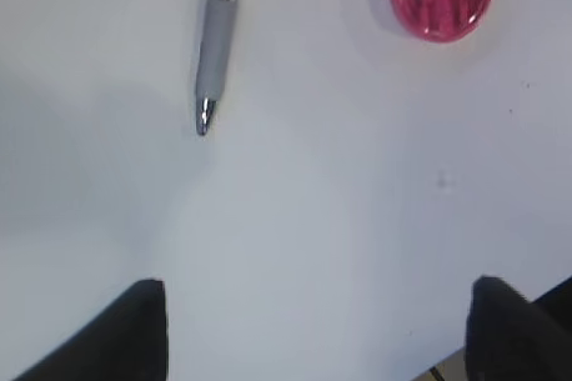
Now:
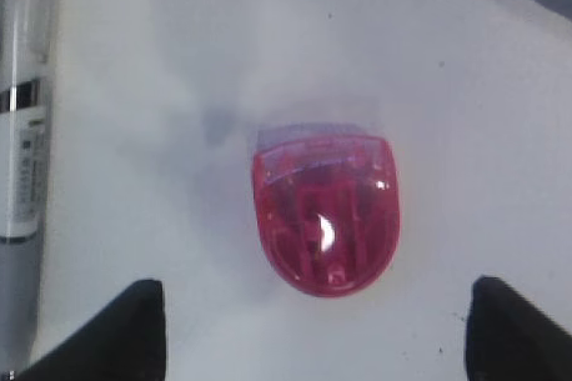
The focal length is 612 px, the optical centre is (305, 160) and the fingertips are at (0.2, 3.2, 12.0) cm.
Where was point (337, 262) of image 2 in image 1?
[446, 16]
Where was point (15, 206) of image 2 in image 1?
out of view
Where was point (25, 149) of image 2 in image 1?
out of view
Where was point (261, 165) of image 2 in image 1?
out of view
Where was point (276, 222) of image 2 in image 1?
out of view
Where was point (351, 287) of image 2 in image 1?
[455, 36]
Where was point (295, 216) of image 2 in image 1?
out of view
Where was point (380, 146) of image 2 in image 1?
out of view
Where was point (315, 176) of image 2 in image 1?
out of view
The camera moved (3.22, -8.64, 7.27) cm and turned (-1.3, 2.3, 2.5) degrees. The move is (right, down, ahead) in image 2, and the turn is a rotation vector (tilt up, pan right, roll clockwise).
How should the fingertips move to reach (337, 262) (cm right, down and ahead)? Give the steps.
In image 1: (446, 16)
Lens distortion: small
Corrected for the turn = (446, 16) rotated by (1.3, -2.3, -2.5) degrees = (414, -3)
Disparity in y = -3 - 262 = -265 px
Pixels from centre = -3 - 160 = -163 px
Depth = (focal length * move down - pixels from centre * move ahead) / disparity = (612 * (-8.64) - (-163) * 7.27) / (-265) = (-5287.68 - (-1185.01)) / (-265) = -4102.67 / (-265) = 15.5 cm
Right of the camera = (x - centre x) * depth / focal length = (337 - 305) * 15.5 / 612 = 0.8 cm
Down from the camera = (y - centre y) * depth / focal length = (262 - 160) * 15.5 / 612 = 2.6 cm
From the fingertips = (right, down, depth) - fingertips = (0.8, 2.6, 15.5) - (0.2, 3.2, 12.0) = (0.6, -0.6, 3.5) cm
Between the fingers? no
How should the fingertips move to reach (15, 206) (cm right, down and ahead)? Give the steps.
In image 1: out of view, so can't triangulate
Depth by eye ≈ 15.6 cm
Right of the camera = (x - centre x) * depth / focal length = (15 - 305) * 15.6 / 612 = -7.4 cm
Down from the camera = (y - centre y) * depth / focal length = (206 - 160) * 15.6 / 612 = 1.2 cm
From the fingertips = (right, down, depth) - fingertips = (-7.4, 1.2, 15.6) - (0.2, 3.2, 12.0) = (-7.6, -2.0, 3.6) cm
Between the fingers? no
